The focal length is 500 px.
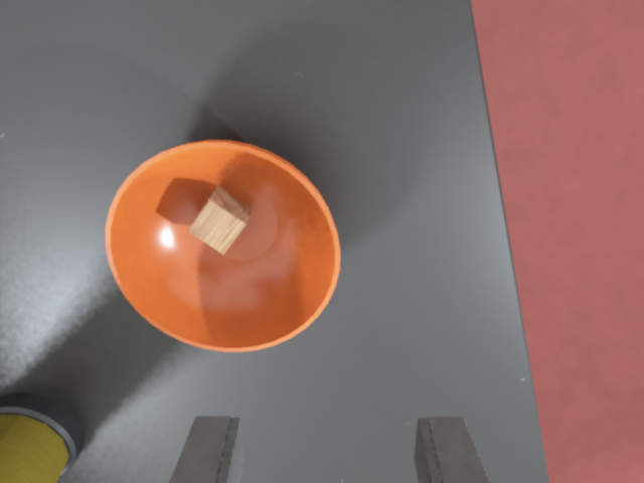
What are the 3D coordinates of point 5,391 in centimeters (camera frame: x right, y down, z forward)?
(-27.4, 13.0, 43.1)

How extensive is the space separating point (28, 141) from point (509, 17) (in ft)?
2.913

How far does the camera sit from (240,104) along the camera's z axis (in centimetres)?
32.2

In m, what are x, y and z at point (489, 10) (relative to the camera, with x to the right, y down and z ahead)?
(0.313, -0.432, 0.932)

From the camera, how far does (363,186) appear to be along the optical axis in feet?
1.132

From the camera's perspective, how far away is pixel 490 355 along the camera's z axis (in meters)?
0.405

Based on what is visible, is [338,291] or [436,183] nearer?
[436,183]

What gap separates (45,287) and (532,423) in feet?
1.373

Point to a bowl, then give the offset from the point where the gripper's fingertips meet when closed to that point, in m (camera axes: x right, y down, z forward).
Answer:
(236, 283), offset (-0.064, -0.010, 0.264)

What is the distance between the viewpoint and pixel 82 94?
0.322 metres

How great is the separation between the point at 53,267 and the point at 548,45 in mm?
948

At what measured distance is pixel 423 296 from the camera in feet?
1.253

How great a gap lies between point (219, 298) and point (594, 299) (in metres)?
1.110

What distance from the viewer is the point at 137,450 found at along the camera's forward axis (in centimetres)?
45.8

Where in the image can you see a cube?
[220, 220]

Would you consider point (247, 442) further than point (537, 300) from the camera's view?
No

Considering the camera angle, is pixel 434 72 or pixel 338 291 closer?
pixel 434 72

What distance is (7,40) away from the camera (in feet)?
1.012

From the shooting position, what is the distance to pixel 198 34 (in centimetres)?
30.5
